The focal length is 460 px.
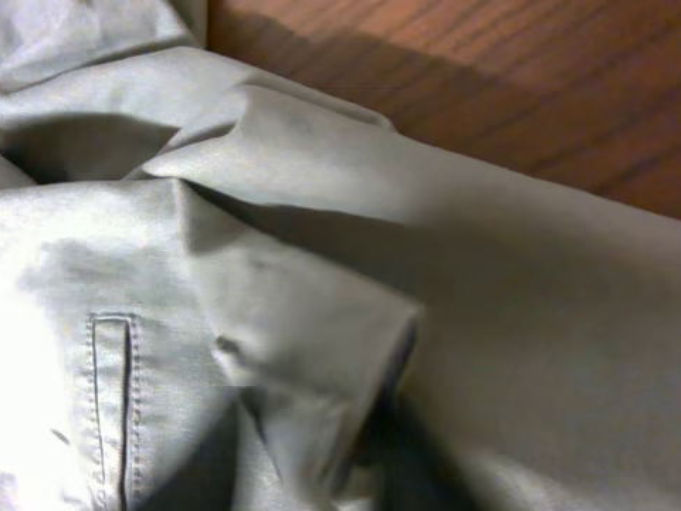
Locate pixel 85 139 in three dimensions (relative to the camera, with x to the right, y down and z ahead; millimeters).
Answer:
(-112, -51, 195)

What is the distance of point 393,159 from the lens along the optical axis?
121 millimetres

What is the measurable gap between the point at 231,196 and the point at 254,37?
6.1 centimetres

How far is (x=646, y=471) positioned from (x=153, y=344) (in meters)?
0.14

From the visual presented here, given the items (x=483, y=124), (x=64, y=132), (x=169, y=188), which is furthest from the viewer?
(x=64, y=132)

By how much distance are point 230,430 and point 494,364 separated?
70 millimetres

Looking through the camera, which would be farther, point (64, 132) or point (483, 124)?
point (64, 132)

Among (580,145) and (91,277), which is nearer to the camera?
(580,145)

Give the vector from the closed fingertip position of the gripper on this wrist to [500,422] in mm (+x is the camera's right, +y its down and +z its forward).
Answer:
(45, 6, 19)

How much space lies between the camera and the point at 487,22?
0.12 metres

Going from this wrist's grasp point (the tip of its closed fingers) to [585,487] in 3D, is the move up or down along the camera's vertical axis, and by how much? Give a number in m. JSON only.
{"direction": "down", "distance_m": 0.018}

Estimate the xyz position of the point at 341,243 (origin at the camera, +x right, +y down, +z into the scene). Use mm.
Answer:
(0, -3, 131)

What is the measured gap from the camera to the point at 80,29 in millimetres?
191

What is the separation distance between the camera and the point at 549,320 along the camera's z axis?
0.367 feet

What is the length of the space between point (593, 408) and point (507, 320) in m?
0.03

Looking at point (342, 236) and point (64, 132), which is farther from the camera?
point (64, 132)

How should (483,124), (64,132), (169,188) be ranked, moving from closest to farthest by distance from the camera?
(483,124), (169,188), (64,132)

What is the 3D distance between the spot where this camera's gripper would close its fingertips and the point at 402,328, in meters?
0.04

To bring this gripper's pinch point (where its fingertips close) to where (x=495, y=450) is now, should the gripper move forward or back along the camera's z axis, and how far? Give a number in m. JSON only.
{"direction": "forward", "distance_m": 0.019}

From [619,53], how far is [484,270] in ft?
0.19

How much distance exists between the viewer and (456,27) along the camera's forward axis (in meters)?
0.12

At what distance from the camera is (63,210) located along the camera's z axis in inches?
6.24

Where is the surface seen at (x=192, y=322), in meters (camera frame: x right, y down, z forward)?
(-0.047, 0.021, 0.143)

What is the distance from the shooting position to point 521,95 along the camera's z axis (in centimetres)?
11.7

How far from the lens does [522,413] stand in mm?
112

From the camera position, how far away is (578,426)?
0.11 m

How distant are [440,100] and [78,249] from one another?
5.15 inches
